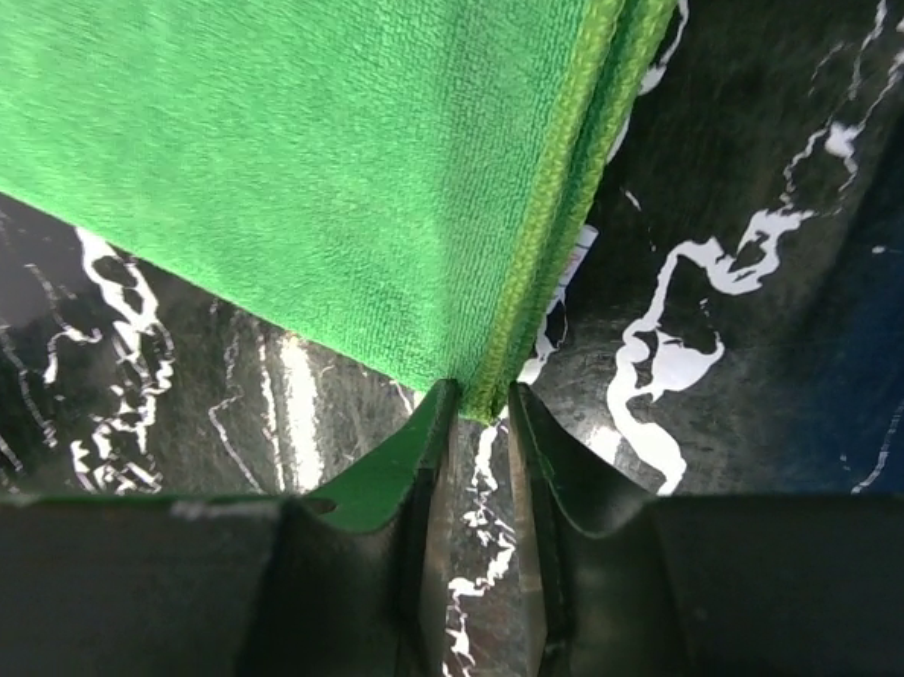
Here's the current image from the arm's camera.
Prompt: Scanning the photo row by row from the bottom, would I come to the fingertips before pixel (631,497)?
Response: no

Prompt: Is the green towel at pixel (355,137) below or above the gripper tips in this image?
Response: above

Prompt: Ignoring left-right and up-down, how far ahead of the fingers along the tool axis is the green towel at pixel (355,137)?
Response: 32 millimetres

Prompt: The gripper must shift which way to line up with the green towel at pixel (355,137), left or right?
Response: left

